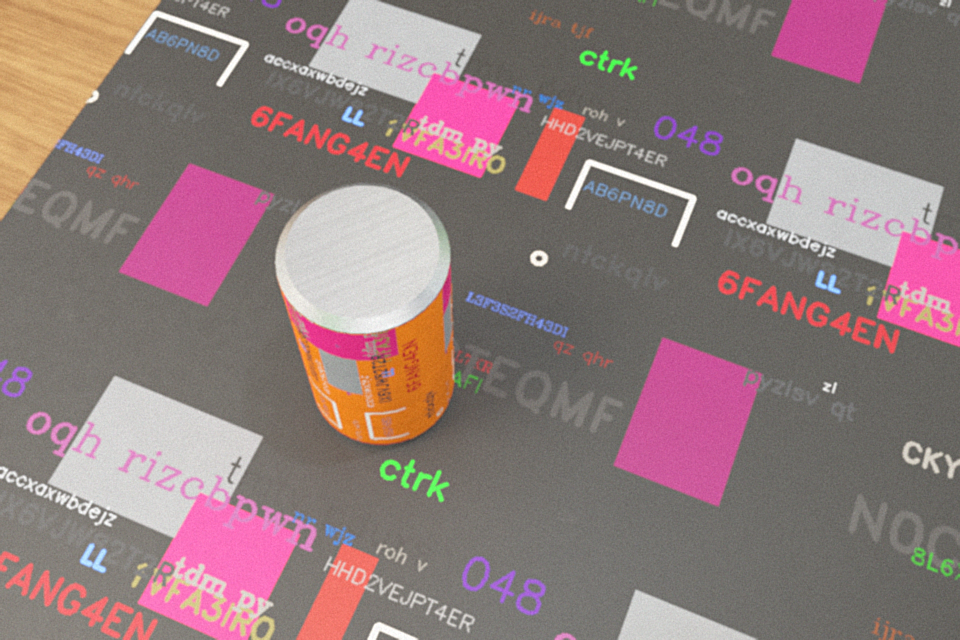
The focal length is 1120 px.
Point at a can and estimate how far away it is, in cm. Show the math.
Location: (371, 309)
Edges: (290, 316), (451, 311)
Span in pixels = sqrt((451 - 290)^2 + (316 - 311)^2) = 161 px
True span: about 6.3 cm
Depth = focal length * true span / span in pixels = 1120 * 6.3 / 161 = 43.8 cm
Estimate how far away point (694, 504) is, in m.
0.503
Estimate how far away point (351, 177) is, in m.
0.583
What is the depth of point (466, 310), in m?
0.547
